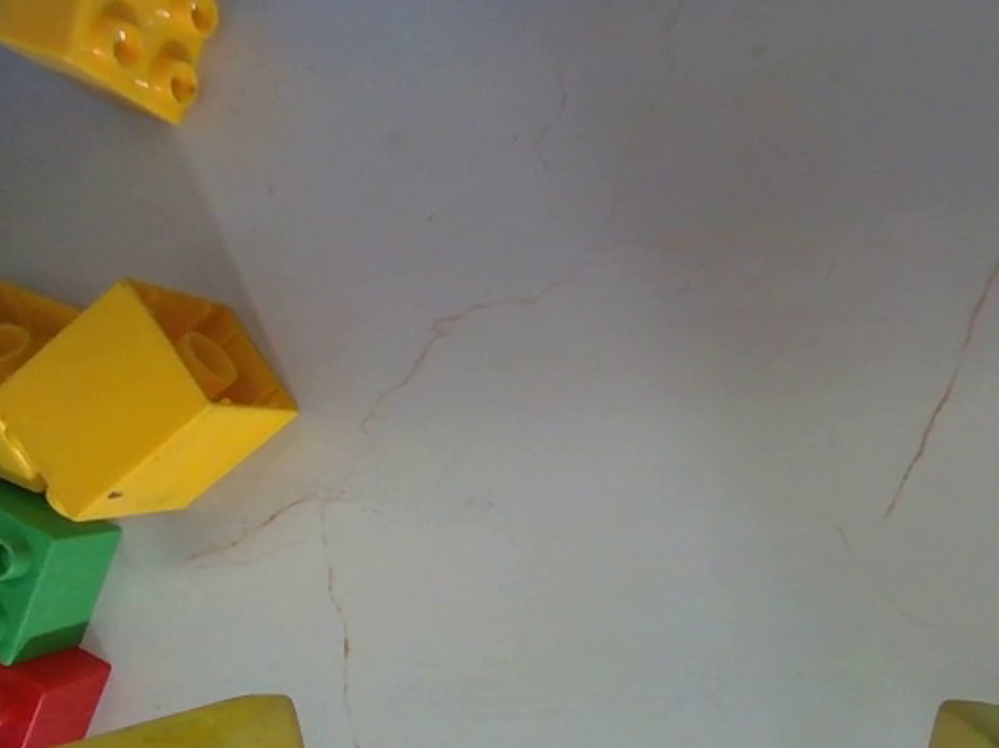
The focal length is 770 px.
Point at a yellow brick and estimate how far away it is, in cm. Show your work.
Position in the image: (151, 395)
Opposite edges: (45, 481), (237, 324)
Apparent span = √((237 - 45)² + (481 - 324)²) = 248 px
Physical span ≈ 5.0 cm
Distance = focal length · physical span / apparent span = 770 · 5.0 / 248 = 15.5 cm
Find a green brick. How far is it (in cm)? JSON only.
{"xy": [47, 561], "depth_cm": 16.5}
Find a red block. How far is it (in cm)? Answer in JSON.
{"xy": [43, 698], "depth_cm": 16.8}
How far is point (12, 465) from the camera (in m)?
0.164
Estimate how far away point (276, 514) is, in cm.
17.7
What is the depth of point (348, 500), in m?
0.174
